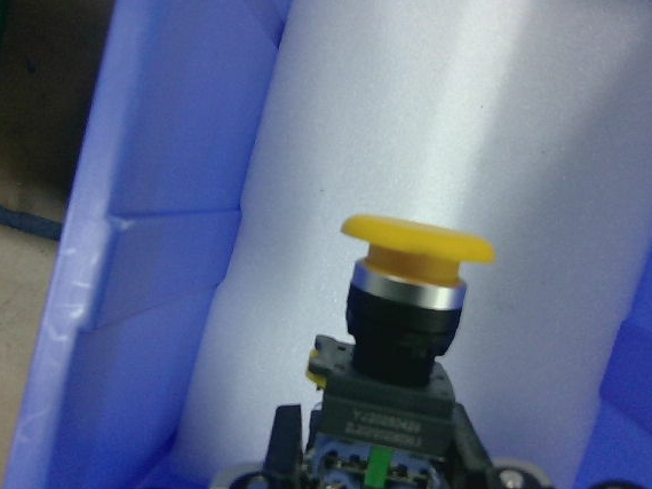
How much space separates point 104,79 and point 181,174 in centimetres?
4.3

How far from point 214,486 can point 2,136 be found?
0.808ft

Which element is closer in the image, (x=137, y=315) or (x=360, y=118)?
(x=137, y=315)

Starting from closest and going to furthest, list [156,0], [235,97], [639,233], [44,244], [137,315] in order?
[156,0], [137,315], [235,97], [639,233], [44,244]

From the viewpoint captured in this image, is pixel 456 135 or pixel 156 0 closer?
pixel 156 0

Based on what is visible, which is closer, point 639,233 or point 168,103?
point 168,103

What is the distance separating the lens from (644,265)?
222 mm

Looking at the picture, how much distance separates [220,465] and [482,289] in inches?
5.65

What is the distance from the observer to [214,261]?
0.716ft

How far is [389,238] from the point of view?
13.0cm

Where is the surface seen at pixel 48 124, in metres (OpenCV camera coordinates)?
(-0.143, -0.062, 0.276)

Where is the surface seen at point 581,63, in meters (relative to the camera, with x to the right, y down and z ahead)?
(0.106, -0.075, 0.220)

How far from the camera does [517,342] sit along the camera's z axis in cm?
23.0

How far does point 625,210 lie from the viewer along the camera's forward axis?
22.1 centimetres

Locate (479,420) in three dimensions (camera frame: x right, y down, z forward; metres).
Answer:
(0.068, 0.078, 0.234)

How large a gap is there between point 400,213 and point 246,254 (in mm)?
71

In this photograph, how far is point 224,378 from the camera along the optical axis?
243 mm

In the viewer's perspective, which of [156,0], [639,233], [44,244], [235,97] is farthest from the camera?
[44,244]

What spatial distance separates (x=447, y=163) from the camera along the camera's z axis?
228 millimetres

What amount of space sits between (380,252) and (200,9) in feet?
0.27

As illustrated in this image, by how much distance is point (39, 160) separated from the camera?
278 millimetres

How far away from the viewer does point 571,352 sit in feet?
0.75
